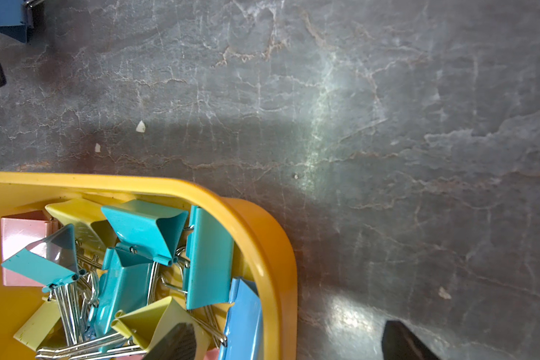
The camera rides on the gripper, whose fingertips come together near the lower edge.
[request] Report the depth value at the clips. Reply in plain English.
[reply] Looking through the camera, the clips are about 14.8 cm away.
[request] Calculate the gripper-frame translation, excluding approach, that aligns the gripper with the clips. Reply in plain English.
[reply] The alignment correction needed for the clips in the gripper frame is 8.6 cm to the left and 0.7 cm up.
